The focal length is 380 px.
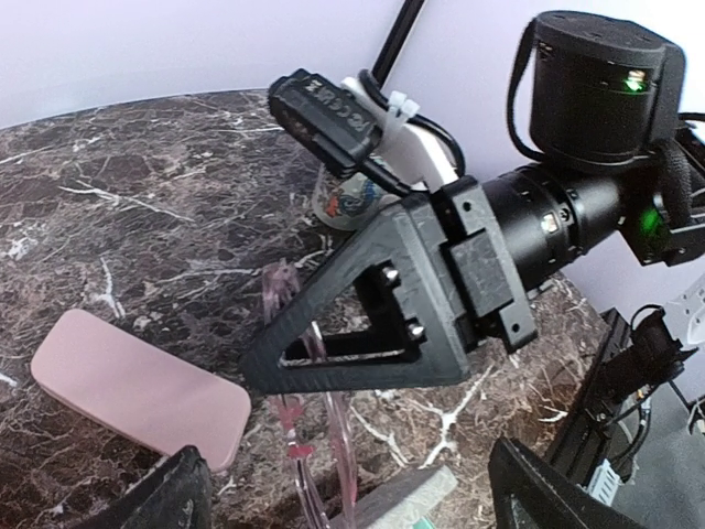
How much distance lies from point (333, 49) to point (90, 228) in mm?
604

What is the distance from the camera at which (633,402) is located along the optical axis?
0.411 metres

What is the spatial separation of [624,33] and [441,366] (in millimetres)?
154

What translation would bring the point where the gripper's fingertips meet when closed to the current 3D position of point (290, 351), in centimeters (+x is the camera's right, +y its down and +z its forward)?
(-2.3, -2.1, 5.2)

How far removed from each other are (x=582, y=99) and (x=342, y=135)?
3.85 inches

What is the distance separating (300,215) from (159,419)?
0.287 meters

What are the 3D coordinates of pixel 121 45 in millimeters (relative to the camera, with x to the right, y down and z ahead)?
(-324, -322, 423)

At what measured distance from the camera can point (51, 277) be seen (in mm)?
274

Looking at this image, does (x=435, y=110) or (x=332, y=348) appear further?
(x=435, y=110)

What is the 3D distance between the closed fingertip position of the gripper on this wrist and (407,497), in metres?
0.133

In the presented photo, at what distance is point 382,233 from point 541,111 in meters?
0.090

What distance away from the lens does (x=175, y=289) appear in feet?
1.052

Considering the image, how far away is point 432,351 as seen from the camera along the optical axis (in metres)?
0.126

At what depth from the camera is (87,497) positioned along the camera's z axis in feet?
0.606

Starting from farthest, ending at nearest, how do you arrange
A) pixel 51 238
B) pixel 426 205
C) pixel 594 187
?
1. pixel 51 238
2. pixel 594 187
3. pixel 426 205

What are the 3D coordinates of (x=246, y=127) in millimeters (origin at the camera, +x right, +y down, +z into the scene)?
(-146, -208, 531)

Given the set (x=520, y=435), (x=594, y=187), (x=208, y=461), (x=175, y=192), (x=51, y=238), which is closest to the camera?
(x=594, y=187)

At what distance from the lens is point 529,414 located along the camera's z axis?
368 mm

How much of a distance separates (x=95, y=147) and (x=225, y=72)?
29.0 cm

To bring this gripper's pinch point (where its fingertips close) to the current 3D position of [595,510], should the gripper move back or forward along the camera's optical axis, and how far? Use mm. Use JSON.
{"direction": "back", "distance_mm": 41}

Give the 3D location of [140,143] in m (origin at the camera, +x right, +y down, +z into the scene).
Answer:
(-0.264, -0.159, 0.427)

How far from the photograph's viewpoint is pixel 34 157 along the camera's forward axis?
347 mm

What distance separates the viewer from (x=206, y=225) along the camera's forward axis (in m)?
0.382

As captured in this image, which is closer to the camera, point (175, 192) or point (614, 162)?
point (614, 162)

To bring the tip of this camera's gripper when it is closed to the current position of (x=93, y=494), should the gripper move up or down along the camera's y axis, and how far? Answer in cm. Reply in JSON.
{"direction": "down", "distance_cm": 10.3}

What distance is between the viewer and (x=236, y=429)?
236 mm
